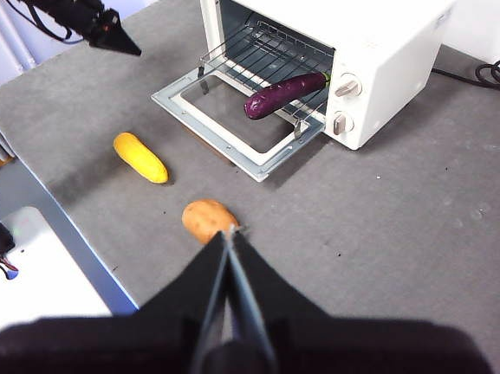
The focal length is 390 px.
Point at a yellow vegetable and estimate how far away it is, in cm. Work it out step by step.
Position in the image: (131, 149)
Edge pixels: (133, 167), (149, 151)
Apparent span = sqrt((149 - 133)^2 + (167 - 151)^2) = 23 px
Actual span ≈ 3.8 cm
Distance = focal length * actual span / apparent span = 390 * 3.8 / 23 = 64.4 cm
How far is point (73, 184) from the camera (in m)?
0.684
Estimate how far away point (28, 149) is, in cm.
74.2
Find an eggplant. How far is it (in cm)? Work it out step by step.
Position in the image: (275, 96)
Edge pixels: (280, 81), (290, 101)
Apparent span = sqrt((290 - 280)^2 + (101 - 81)^2) = 22 px
Actual span ≈ 3.4 cm
Distance = focal length * actual span / apparent span = 390 * 3.4 / 22 = 60.3 cm
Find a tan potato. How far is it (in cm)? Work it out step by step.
Position in the image: (206, 217)
Edge pixels: (187, 229), (225, 208)
Apparent span = sqrt((225 - 187)^2 + (229 - 208)^2) = 43 px
Actual span ≈ 6.5 cm
Distance = focal length * actual span / apparent span = 390 * 6.5 / 43 = 59.0 cm
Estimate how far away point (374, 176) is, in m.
0.640
